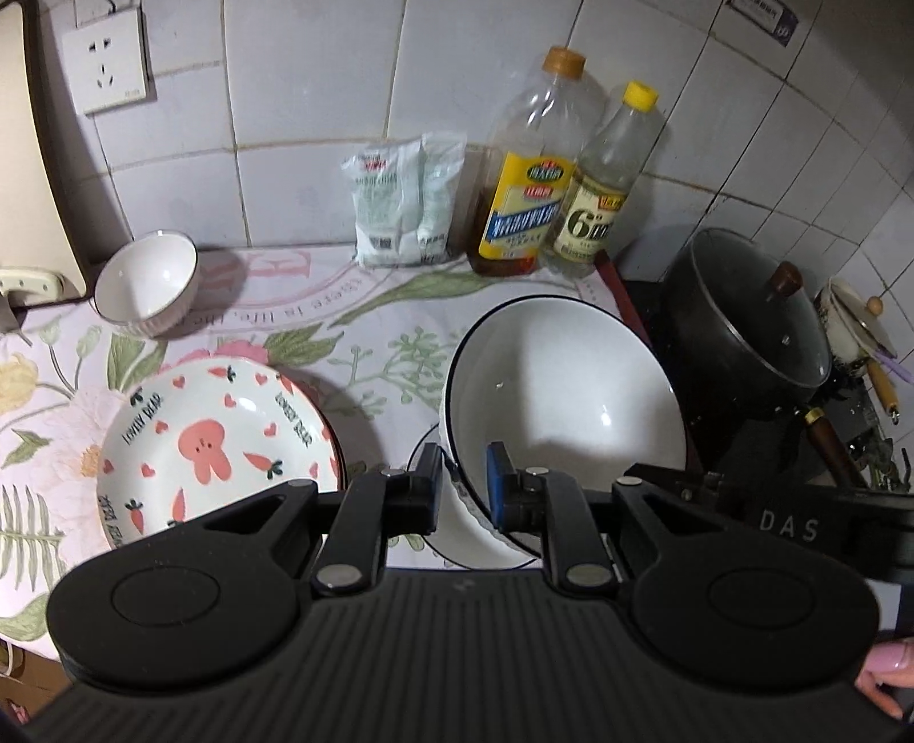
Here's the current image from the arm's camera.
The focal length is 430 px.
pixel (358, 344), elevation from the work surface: 0.000 m
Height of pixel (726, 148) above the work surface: 0.195 m
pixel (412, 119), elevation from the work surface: 0.152 m
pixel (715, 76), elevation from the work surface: 0.280 m
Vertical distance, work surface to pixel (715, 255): 0.083 m
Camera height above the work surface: 0.335 m
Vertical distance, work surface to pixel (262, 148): 0.123 m
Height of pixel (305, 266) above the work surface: 0.000 m
